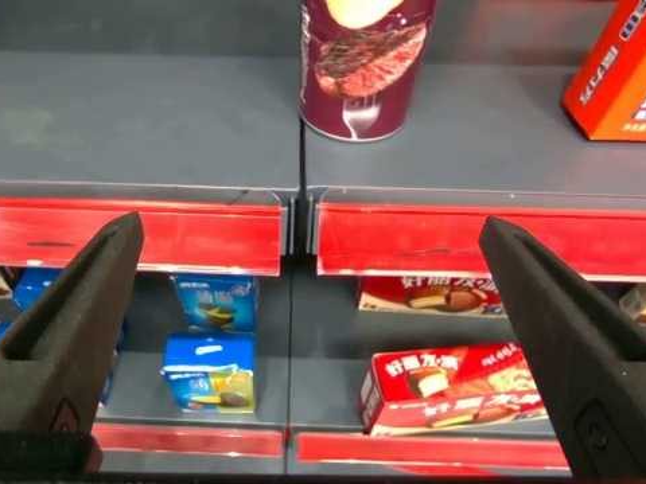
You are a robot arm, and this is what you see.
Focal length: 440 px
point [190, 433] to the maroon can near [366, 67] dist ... 465 mm.
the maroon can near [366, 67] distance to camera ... 220 mm.
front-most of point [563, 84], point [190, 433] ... Point [563, 84].
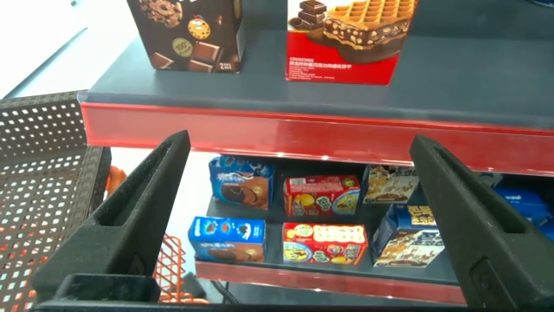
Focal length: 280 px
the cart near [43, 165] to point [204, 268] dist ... 318 mm.
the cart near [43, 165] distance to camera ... 424 mm.
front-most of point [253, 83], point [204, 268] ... Point [253, 83].
